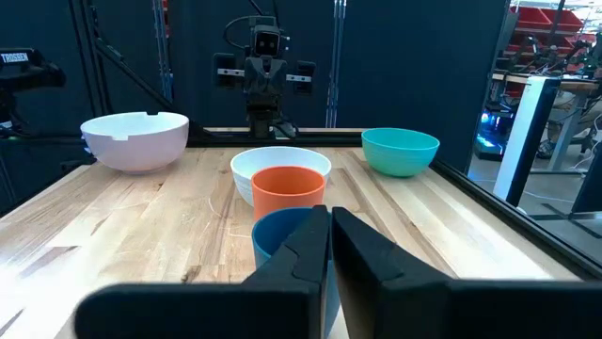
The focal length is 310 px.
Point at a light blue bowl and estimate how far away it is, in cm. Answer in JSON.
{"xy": [400, 150], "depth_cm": 55.6}
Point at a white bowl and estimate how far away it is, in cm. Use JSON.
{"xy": [136, 140], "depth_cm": 50.3}
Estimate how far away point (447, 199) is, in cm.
52.6
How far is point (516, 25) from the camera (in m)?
3.169
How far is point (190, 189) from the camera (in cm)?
52.5
